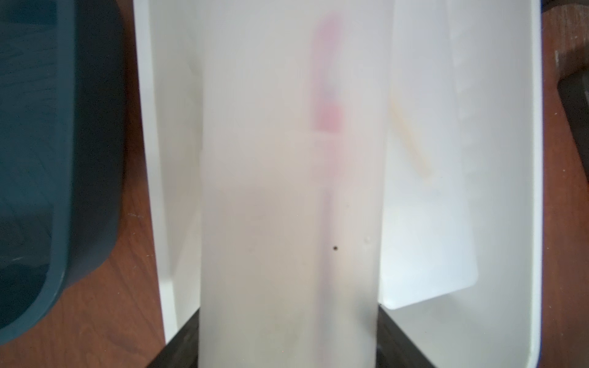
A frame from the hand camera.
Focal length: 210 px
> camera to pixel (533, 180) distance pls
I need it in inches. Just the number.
5.3
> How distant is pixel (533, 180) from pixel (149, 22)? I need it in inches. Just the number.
9.7
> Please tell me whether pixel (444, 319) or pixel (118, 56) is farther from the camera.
pixel (444, 319)
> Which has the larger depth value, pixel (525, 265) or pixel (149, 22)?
pixel (525, 265)
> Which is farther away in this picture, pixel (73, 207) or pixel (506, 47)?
pixel (506, 47)
